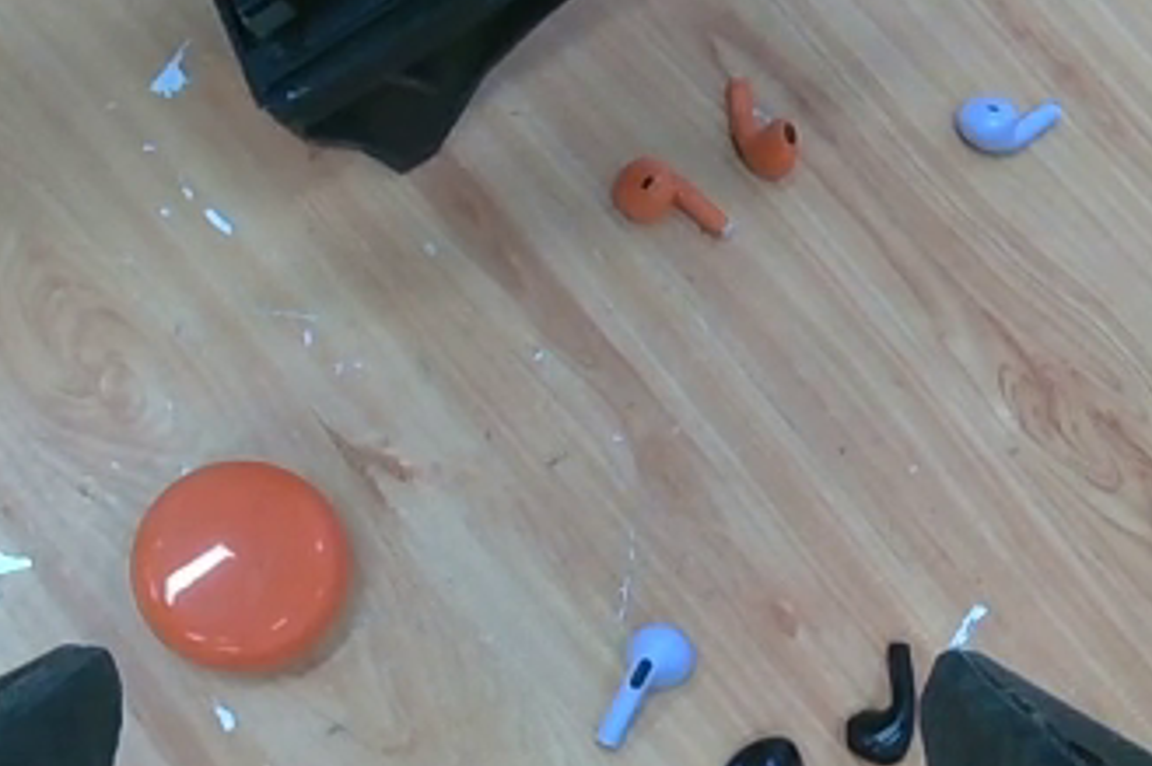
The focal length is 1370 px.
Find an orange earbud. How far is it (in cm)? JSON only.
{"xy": [649, 187], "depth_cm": 36.2}
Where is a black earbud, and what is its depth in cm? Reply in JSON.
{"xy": [768, 764], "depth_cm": 33.4}
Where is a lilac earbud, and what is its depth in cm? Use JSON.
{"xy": [660, 655], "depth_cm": 33.1}
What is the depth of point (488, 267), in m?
0.358
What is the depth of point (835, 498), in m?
0.362
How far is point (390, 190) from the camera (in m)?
0.358
